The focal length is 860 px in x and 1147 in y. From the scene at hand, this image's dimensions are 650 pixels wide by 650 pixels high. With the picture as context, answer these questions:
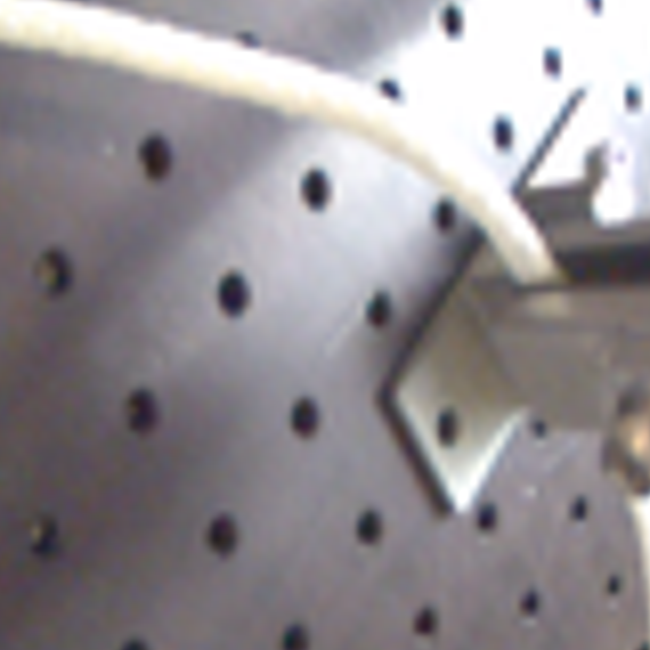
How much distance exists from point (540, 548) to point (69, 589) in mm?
122

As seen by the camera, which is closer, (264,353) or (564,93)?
(264,353)

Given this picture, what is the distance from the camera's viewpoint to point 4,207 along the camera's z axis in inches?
5.52

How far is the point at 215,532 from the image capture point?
173mm

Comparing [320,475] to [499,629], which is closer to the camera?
[320,475]

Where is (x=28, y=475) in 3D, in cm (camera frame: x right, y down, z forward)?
(-5.2, 2.0, 14.4)

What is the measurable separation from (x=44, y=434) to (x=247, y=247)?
0.05 meters

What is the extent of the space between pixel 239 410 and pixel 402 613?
55 millimetres

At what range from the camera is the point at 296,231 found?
172 mm

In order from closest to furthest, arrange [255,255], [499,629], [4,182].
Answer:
[4,182] → [255,255] → [499,629]

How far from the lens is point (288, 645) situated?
18.1 centimetres

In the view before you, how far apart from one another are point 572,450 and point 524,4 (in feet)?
0.29

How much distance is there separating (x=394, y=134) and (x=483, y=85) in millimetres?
67

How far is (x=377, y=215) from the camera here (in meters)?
0.18

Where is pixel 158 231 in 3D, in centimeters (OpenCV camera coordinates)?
(-3.1, -1.3, 15.6)

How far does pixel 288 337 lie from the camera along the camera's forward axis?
172 mm

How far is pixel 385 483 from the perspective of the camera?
0.19m

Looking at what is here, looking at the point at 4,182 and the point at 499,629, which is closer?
the point at 4,182

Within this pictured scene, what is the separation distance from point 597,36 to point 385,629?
0.13 metres

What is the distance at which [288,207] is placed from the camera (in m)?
0.17

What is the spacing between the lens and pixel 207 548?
0.16 m

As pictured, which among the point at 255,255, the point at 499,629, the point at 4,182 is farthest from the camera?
the point at 499,629

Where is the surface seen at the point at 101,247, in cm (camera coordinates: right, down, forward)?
(-4.0, -1.0, 15.0)
